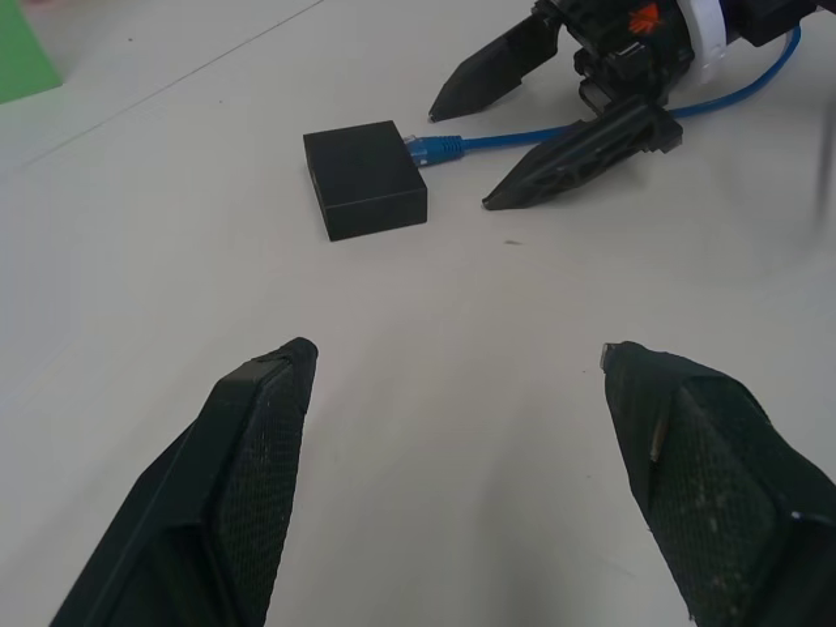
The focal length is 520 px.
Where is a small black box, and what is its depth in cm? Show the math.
Pixel: (370, 188)
Edges: (315, 188), (415, 168)
Size in pixels = sqrt((415 - 315)^2 + (188 - 168)^2) = 102 px
Actual size ≈ 4.3 cm
Distance from the camera = focal length * actual size / size in pixels = 520 * 4.3 / 102 = 21.9 cm
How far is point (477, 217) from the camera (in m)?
0.224
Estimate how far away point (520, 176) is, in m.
0.217
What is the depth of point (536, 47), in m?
0.264
